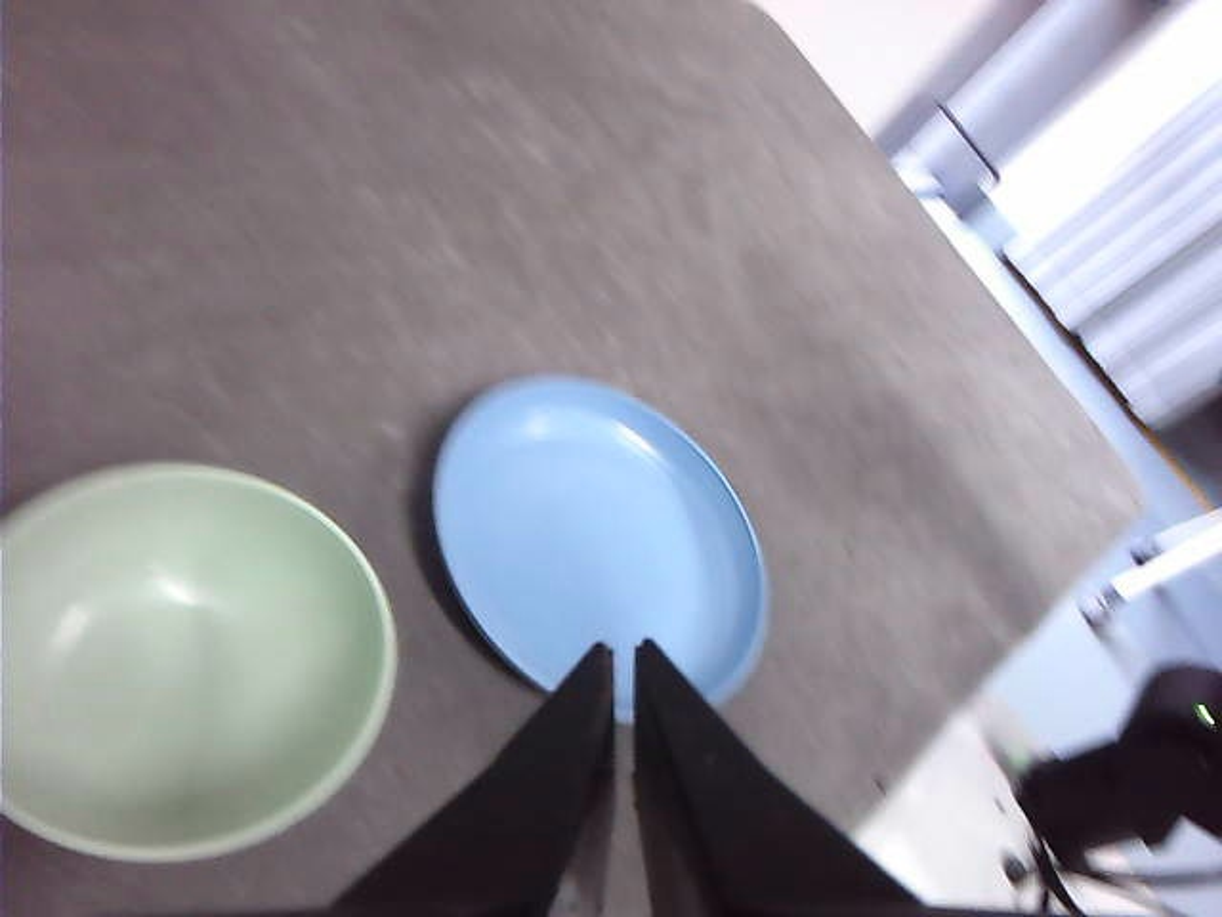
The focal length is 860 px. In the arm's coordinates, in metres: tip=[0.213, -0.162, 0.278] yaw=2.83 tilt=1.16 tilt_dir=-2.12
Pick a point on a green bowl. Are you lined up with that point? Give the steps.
Green bowl: at (180, 658)
Going straight down, the gripper lands: below the image
Error right in the image ≈ -0.062 m
Error up in the image ≈ 0.109 m
Image right, in the arm's axes = (cos(yaw), sin(yaw)) = (cos(2.83), sin(2.83)) = (-0.952, 0.307)
Image up, in the arm's axes = (-sin(yaw), cos(yaw)) = (-0.307, -0.952)
Move = error right × image right + error up × image up = -0.062 × (-0.952, 0.307) + 0.109 × (-0.307, -0.952) = (0.026, -0.123) m
Target = tip + move = (0.213, -0.162) + (0.026, -0.123) = (0.239, -0.285) m
Distance to move = √(0.026² + (-0.123)²) = 0.126 m
Lined up (within 0.02 m)? 0.126 ≥ 0.02, so no
